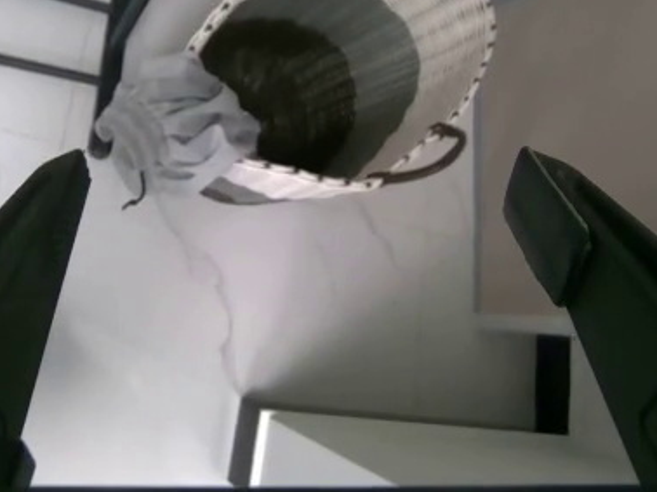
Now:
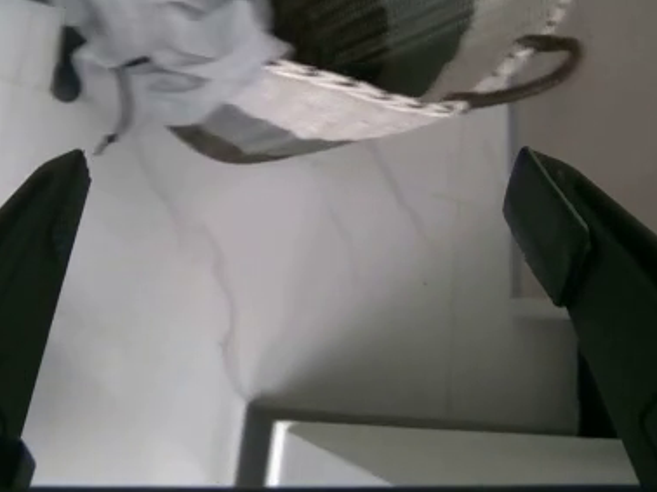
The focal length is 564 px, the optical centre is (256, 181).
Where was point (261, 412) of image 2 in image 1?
[252, 403]
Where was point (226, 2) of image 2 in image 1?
[207, 127]
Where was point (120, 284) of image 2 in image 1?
[141, 301]
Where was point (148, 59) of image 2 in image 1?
[156, 163]
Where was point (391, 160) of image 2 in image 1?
[367, 197]
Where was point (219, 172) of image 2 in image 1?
[223, 212]
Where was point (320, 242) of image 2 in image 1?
[304, 266]
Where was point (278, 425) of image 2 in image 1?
[264, 413]
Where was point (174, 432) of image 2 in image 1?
[183, 418]
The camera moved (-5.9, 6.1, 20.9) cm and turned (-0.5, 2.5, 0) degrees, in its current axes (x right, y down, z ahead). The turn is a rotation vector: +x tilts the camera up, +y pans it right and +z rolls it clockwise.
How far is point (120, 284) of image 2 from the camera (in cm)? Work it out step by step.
Match in image 1: (141, 301)
Lens distortion: small
Corrected for the turn = (141, 301) rotated by (0.5, -2.5, 0) degrees = (115, 297)
Shift in y = 297 - 284 = 13 px
Pixels from centre = 297 - 181 = 116 px
Depth = (focal length * move down - pixels from centre * move ahead) / shift = (564 * 6.1 - 116 * 20.9) / 13 = (3440.4 - 2424.4) / 13 = 1016 / 13 = 78.2 cm
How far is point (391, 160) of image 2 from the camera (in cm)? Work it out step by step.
Match in image 1: (367, 197)
Lens distortion: small
Corrected for the turn = (367, 197) rotated by (0.5, -2.5, 0) degrees = (342, 192)
Shift in x = 342 - 391 = -49 px
Pixels from centre = 342 - 256 = 86 px
Depth = (focal length * move right - pixels from centre * move ahead) / shift = (564 * (-5.9) - 86 * 20.9) / (-49) = (-3327.6 - 1797.4) / (-49) = -5125 / (-49) = 104.6 cm
